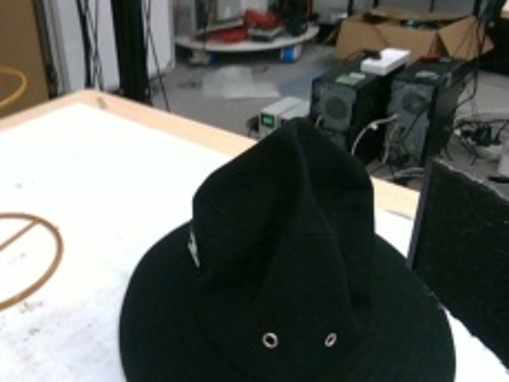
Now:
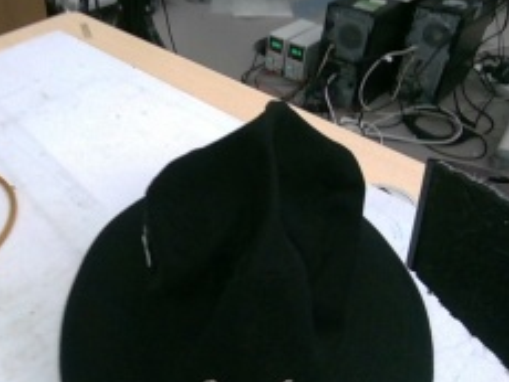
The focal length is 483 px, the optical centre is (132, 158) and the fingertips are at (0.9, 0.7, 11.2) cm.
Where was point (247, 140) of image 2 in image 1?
[278, 141]
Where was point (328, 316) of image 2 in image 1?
[358, 295]
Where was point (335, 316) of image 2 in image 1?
[363, 297]
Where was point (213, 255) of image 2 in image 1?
[257, 238]
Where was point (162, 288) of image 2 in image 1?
[212, 278]
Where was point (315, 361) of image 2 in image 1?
[353, 323]
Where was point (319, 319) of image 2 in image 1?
[352, 294]
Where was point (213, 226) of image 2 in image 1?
[255, 215]
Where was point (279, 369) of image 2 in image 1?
[325, 324]
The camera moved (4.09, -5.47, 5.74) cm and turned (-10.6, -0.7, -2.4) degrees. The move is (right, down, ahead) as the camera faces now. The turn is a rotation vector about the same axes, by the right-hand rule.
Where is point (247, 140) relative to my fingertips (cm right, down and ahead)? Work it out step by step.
Match in image 1: (278, 141)
Lens distortion: small
Corrected for the turn = (278, 141) rotated by (10.6, 0.7, 2.4) degrees = (290, 56)
Parallax in y = 56 - 140 = -84 px
Pixels from centre = 56 - 158 = -102 px
Depth = (focal length * move down - pixels from centre * move ahead) / parallax = (483 * (-5.47) - (-102) * 5.74) / (-84) = (-2642.01 - (-585.48)) / (-84) = -2056.53 / (-84) = 24.5 cm
Right of the camera = (x - centre x) * depth / focal length = (247 - 132) * 24.5 / 483 = 5.8 cm
Down from the camera = (y - centre y) * depth / focal length = (140 - 158) * 24.5 / 483 = -0.9 cm
Offset = (right, down, depth) - fingertips = (5.8, -0.9, 24.5) - (0.9, 0.7, 11.2) = (4.9, -1.6, 13.3) cm
Between the fingers? no
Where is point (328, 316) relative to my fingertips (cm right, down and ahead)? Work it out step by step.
Match in image 1: (358, 295)
Lens distortion: small
Corrected for the turn = (358, 295) rotated by (10.6, 0.7, 2.4) degrees = (353, 212)
Parallax in y = 212 - 316 = -104 px
Pixels from centre = 212 - 158 = 54 px
Depth = (focal length * move down - pixels from centre * move ahead) / parallax = (483 * (-5.47) - 54 * 5.74) / (-104) = (-2642.01 - 309.96) / (-104) = -2951.97 / (-104) = 28.4 cm
Right of the camera = (x - centre x) * depth / focal length = (328 - 132) * 28.4 / 483 = 11.5 cm
Down from the camera = (y - centre y) * depth / focal length = (316 - 158) * 28.4 / 483 = 9.3 cm
Offset = (right, down, depth) - fingertips = (11.5, 9.3, 28.4) - (0.9, 0.7, 11.2) = (10.6, 8.6, 17.2) cm
Between the fingers? no
